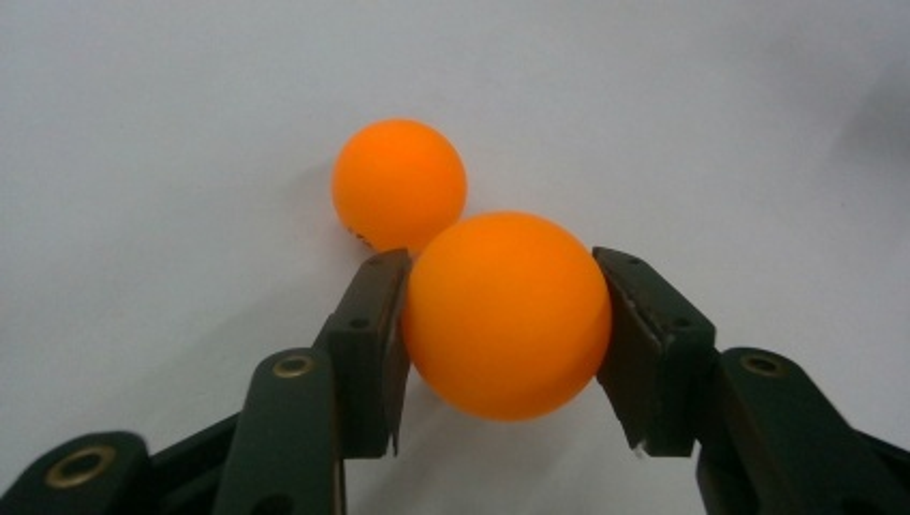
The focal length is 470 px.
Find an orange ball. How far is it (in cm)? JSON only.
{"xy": [507, 316], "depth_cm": 6.9}
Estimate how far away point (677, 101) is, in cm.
22.8
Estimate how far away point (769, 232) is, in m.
0.192
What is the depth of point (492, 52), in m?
0.222
